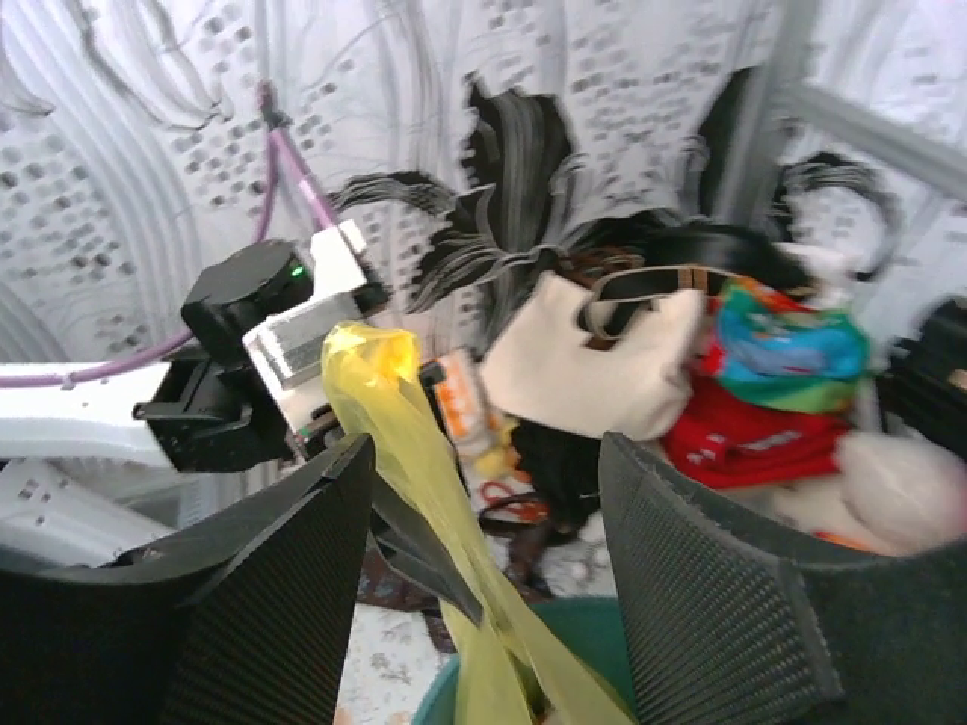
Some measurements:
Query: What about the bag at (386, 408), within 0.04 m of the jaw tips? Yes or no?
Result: No
